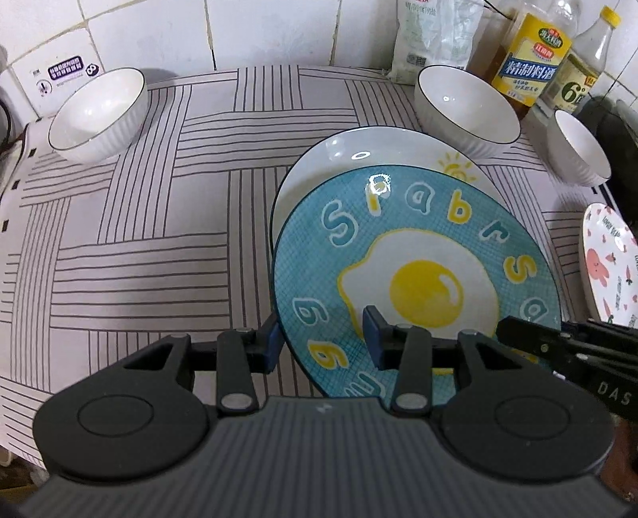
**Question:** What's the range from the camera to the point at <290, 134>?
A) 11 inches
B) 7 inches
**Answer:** A

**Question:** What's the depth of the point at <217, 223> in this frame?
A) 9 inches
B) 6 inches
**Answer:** A

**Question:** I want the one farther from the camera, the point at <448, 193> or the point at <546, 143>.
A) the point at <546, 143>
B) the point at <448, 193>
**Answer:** A

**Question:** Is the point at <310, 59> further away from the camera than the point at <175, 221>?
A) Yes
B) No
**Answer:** A

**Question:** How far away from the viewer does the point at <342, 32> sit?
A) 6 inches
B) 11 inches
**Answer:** B

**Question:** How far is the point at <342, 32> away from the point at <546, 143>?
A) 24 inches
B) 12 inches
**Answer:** B

